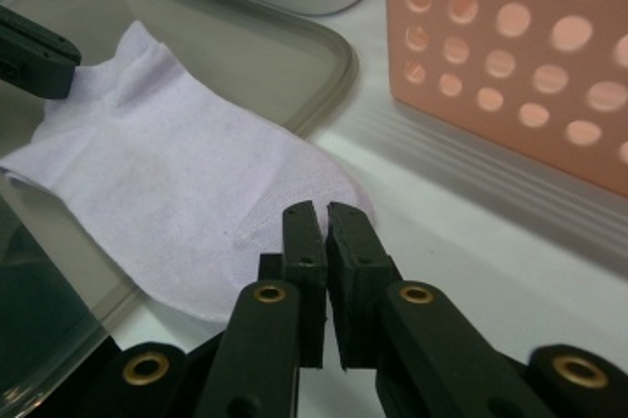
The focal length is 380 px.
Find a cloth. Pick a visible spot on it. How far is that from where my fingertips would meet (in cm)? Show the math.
Where the fingertips would meet: pixel (318, 237), depth ≈ 11.2 cm
Cloth: pixel (177, 175), depth ≈ 14.9 cm
Forward = object depth - fingertip depth = 14.9 - 11.2 = 3.7 cm
Right of the fingertips ≈ -5.3 cm
Down from the fingertips ≈ -2.2 cm
Straight-line distance = √(forward² + right² + down²) = √(3.7² + (-5.3)² + (-2.2)²) = 6.8 cm
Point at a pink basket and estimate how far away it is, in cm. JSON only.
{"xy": [534, 72], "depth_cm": 11.3}
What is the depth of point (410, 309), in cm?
6.5
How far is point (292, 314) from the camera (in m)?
0.06
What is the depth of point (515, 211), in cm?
13.3
